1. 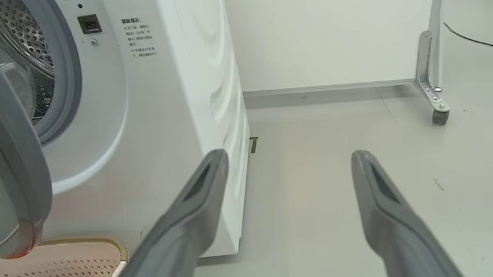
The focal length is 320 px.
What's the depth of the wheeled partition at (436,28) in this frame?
Around 0.856 m.
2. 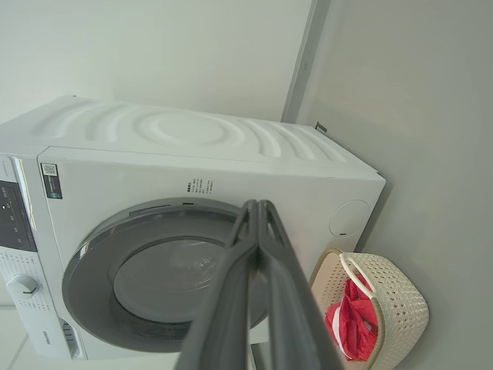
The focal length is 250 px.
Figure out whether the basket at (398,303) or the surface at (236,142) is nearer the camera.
The basket at (398,303).
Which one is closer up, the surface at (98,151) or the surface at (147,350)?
The surface at (98,151).
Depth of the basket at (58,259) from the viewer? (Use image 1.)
Around 0.540 m.
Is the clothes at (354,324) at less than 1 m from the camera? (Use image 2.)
Yes.
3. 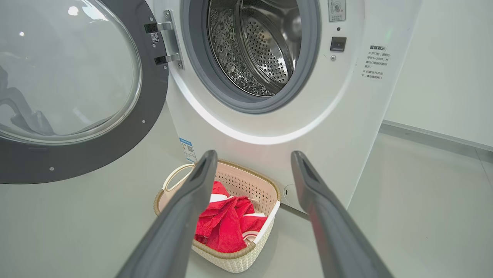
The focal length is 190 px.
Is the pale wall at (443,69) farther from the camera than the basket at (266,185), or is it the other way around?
The pale wall.
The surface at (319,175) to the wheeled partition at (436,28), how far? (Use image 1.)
Around 0.542 m.
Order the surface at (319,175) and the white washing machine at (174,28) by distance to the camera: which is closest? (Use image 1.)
The white washing machine at (174,28).
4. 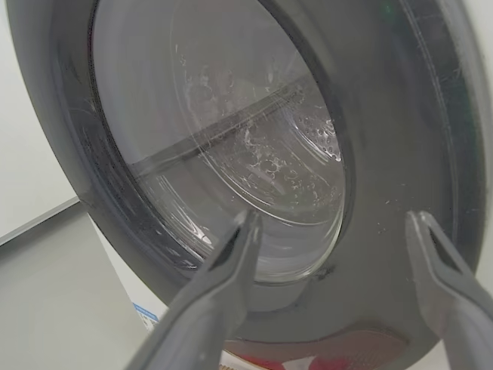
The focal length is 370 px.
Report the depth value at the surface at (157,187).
Around 0.447 m.
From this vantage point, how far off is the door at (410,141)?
Around 0.168 m.
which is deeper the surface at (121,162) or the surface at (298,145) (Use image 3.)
The surface at (121,162).
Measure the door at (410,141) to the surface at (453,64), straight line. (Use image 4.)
Around 0.039 m.
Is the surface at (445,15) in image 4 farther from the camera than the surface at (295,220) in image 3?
No.
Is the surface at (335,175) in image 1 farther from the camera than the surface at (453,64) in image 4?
Yes.
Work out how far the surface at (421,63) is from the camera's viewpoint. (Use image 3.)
Around 0.631 m.
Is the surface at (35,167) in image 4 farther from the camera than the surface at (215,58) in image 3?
Yes.
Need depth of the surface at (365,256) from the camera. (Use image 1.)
Around 0.558 m.
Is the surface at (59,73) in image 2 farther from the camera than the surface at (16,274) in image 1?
Yes.
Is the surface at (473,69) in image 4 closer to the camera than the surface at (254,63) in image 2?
Yes.
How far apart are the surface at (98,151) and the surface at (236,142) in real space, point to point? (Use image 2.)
Around 0.273 m.
